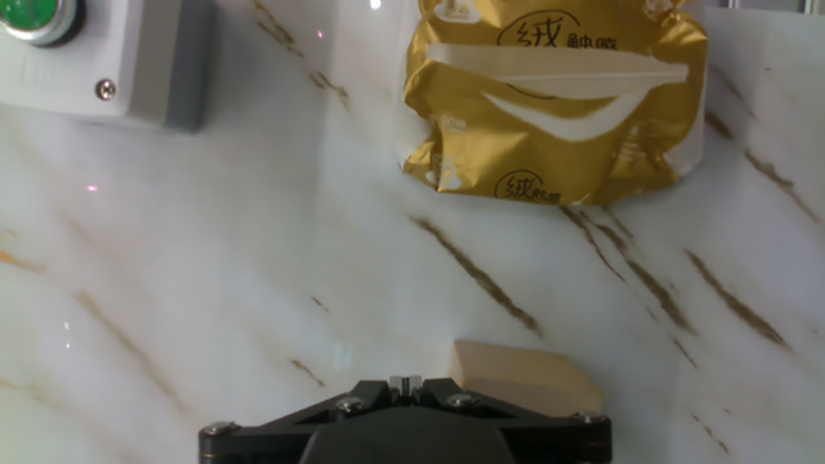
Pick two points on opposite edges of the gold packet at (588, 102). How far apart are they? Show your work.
Actual span ≈ 12.7 cm
Edges: (404, 102), (703, 102)
Span in the image = 703 - 404 = 299 px
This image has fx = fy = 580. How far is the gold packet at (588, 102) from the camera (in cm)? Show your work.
Depth = focal length · actual span / span in the image = 580 · 12.7 / 299 = 24.6 cm
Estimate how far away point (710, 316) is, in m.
0.300
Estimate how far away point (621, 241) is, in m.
0.297
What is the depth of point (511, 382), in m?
0.243
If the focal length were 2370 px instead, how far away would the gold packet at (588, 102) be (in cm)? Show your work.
Depth = focal length · actual span / span in the image = 2370 · 12.7 / 299 = 100.7 cm
